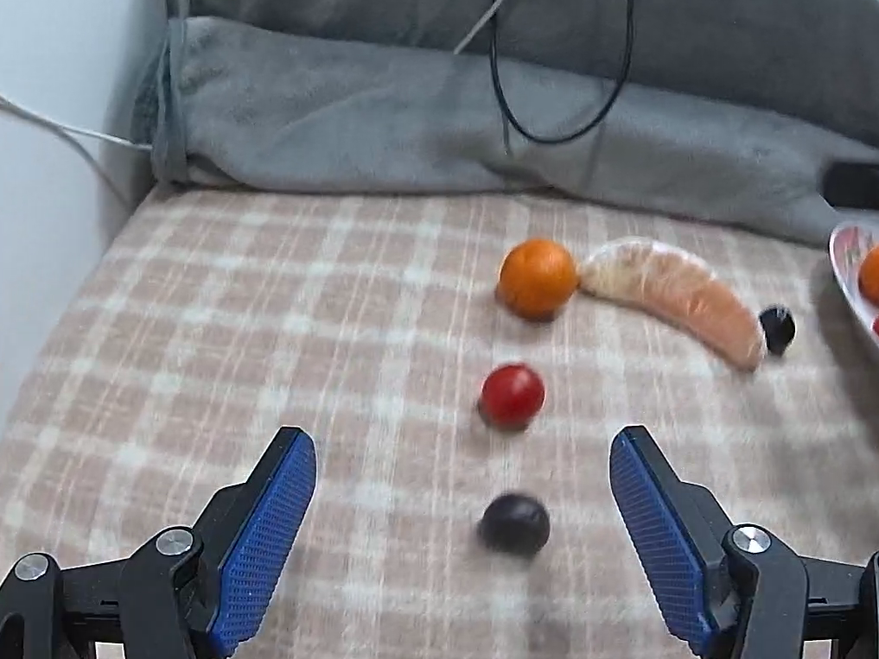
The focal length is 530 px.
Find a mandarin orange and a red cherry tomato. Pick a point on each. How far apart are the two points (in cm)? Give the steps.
Mandarin orange: at (537, 278), depth ≈ 24.1 cm
Red cherry tomato: at (513, 395), depth ≈ 20.4 cm
Difference across the image ≈ 4.9 cm
Depth difference = 24.1 - 20.4 = 3.7 cm
Straight-line distance = √(difference across the image² + depth difference²) = √(4.9² + 3.7²) = 6.1 cm
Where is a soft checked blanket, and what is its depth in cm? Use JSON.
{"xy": [215, 328], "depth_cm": 22.7}
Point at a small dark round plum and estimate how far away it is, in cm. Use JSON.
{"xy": [513, 524], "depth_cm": 16.6}
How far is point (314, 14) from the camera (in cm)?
29.9
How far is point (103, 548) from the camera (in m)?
0.14
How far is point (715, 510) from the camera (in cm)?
7.9
